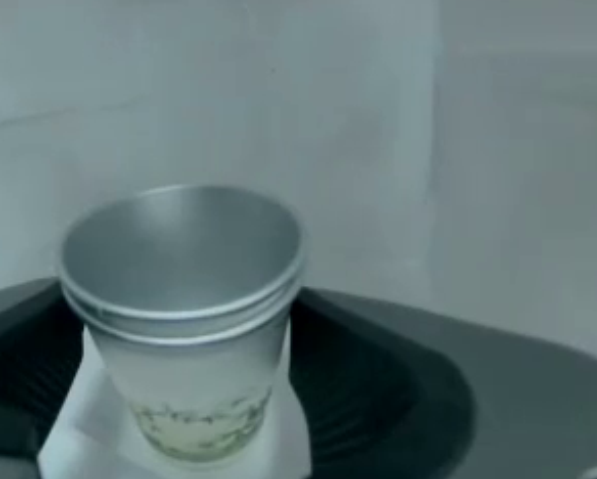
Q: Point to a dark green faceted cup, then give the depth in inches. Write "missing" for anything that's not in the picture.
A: missing
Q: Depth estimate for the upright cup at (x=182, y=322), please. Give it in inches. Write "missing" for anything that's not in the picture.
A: 2.5 inches
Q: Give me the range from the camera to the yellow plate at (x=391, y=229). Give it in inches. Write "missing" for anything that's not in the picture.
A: missing
